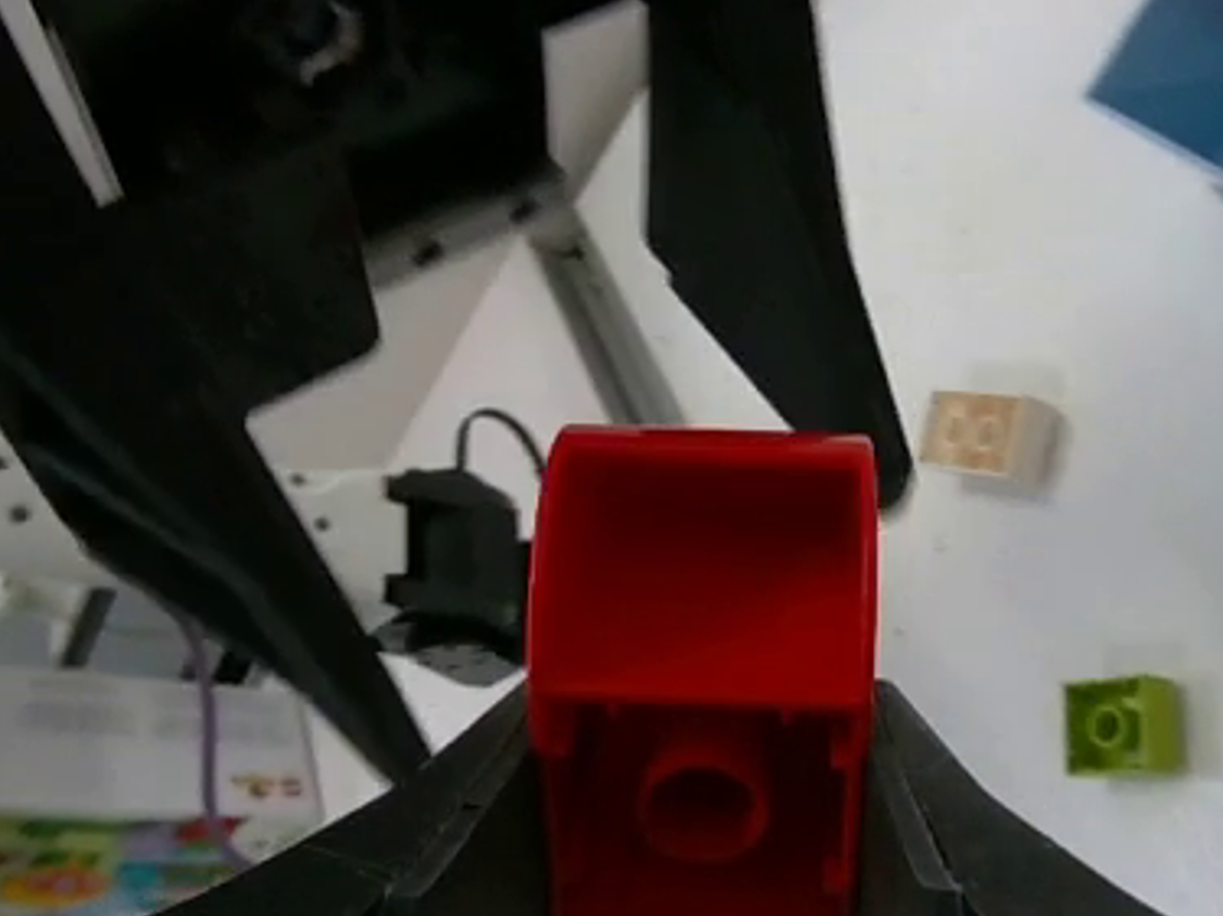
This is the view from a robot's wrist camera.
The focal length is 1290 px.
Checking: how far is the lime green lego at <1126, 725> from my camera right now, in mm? That's 411mm.
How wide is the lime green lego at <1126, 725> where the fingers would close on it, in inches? Maybe 1.4in.
